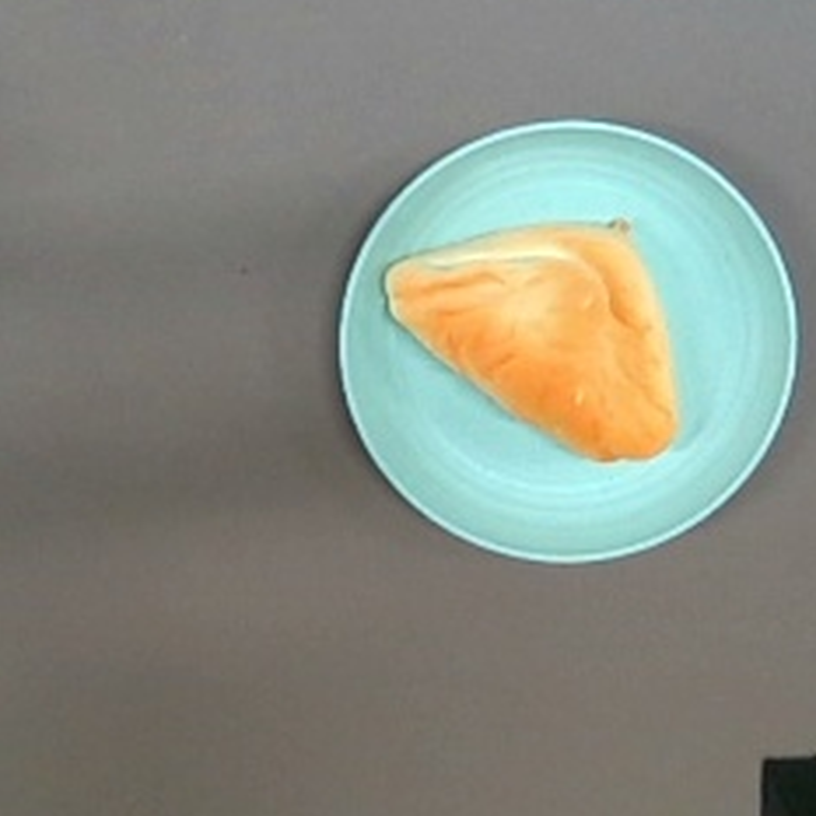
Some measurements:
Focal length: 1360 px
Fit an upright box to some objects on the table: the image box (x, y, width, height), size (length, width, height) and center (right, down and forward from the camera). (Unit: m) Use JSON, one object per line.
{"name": "light green plate", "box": [340, 123, 458, 441], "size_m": [0.198, 0.196, 0.016], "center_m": [0.071, -0.027, 0.607]}

